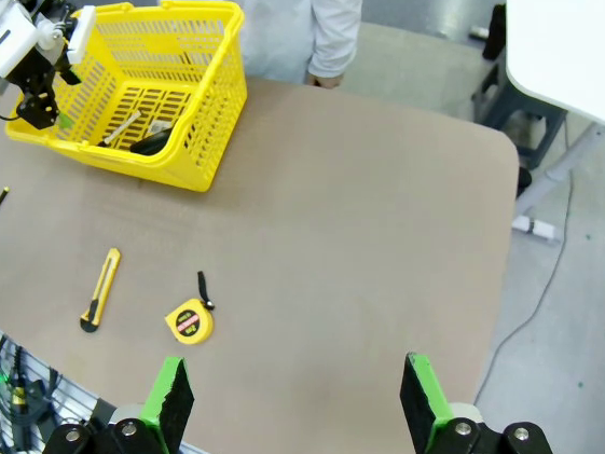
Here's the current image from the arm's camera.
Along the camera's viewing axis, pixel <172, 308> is 0.55 m out.
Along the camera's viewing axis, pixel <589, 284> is 1.29 m out.
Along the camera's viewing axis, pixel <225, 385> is 0.51 m out.
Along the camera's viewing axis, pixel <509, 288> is 1.34 m out.
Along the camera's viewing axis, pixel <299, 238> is 0.56 m out.
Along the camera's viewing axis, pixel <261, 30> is 0.68 m out.
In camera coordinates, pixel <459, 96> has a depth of 1.65 m.
